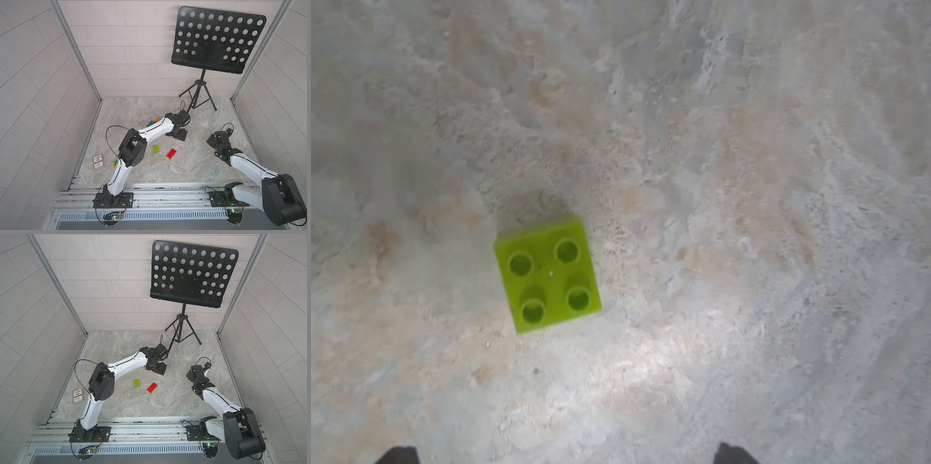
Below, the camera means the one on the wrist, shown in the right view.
**What lateral correction lines the TCP up with the lime-green brick at pixel <547, 273> in m? Return JSON. Use signs: + is left.**
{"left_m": 0.007}

**By how much should the gripper move forward to bring its tips level with the lime-green brick at pixel <547, 273> in m? Return JSON.**
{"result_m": 0.054}

